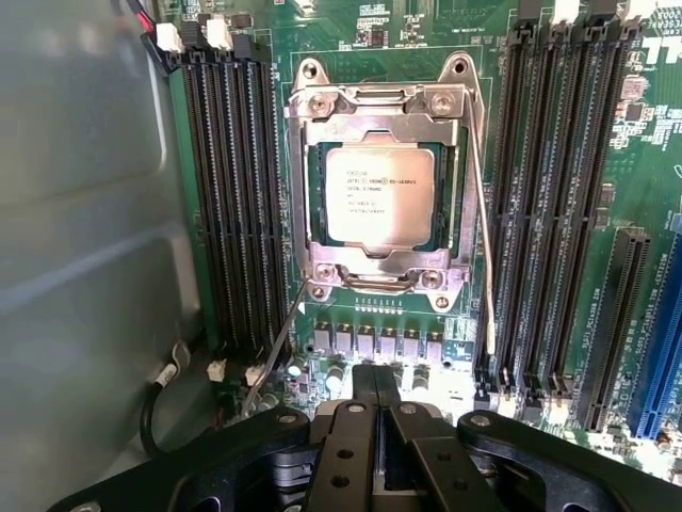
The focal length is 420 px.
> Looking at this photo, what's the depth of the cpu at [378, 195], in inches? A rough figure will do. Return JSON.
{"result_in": 7}
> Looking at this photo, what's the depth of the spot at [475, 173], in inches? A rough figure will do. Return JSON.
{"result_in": 6}
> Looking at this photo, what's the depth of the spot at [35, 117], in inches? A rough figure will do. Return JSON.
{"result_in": 5}
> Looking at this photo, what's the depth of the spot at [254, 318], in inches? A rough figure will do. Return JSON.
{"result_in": 8}
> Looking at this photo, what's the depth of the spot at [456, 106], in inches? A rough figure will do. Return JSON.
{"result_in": 6}
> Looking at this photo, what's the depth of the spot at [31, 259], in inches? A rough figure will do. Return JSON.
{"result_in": 5}
